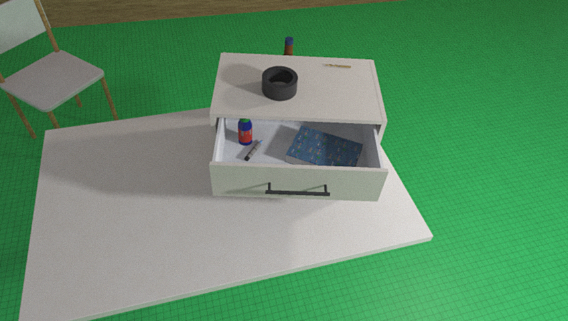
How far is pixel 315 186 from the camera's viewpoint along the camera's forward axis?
1.114m

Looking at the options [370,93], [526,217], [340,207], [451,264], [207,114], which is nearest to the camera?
[370,93]

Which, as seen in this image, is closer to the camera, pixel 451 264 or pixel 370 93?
pixel 370 93

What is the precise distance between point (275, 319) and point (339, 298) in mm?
343

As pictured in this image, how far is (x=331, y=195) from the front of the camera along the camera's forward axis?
3.756 ft

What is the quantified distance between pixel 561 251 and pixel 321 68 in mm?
1985

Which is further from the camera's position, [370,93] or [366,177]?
[370,93]

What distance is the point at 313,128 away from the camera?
53.06 inches

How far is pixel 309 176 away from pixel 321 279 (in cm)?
125.7

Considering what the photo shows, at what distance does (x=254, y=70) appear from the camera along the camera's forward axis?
129.5cm

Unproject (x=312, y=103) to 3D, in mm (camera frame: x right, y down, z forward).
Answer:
(83, -165, 1203)

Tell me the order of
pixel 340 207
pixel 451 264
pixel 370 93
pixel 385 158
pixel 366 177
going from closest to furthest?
pixel 366 177
pixel 370 93
pixel 340 207
pixel 385 158
pixel 451 264

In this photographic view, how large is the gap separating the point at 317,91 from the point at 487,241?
5.616 ft

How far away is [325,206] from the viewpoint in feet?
4.410

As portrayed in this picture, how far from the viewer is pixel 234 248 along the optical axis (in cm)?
122.8

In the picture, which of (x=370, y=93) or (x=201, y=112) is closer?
(x=370, y=93)

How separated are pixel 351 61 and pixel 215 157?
574mm

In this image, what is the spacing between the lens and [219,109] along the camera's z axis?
116.8 centimetres

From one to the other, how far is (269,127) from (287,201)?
0.249m

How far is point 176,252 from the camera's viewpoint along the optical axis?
1.210 meters

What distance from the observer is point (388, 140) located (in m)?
2.896

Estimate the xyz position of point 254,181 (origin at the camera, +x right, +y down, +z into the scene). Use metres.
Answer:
(-0.078, 0.056, 1.101)

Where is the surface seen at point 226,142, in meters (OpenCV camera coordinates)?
(-0.178, -0.057, 1.287)
